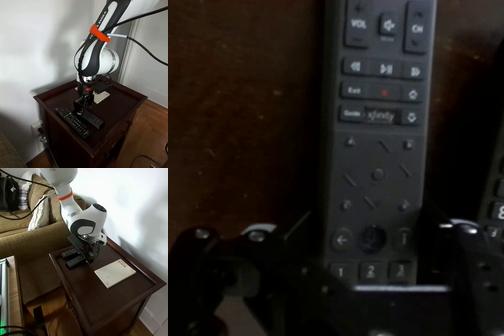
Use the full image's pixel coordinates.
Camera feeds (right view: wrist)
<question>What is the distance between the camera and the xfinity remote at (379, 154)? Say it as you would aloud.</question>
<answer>fourteen centimetres</answer>
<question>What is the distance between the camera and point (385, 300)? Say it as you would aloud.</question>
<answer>nine centimetres</answer>
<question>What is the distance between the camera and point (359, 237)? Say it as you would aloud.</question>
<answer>fourteen centimetres</answer>
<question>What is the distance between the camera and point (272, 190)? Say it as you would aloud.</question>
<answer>fifteen centimetres</answer>
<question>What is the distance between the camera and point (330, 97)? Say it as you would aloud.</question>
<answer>fourteen centimetres</answer>
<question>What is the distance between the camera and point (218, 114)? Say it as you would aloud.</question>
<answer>fourteen centimetres</answer>
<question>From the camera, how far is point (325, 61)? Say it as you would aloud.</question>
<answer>fourteen centimetres</answer>
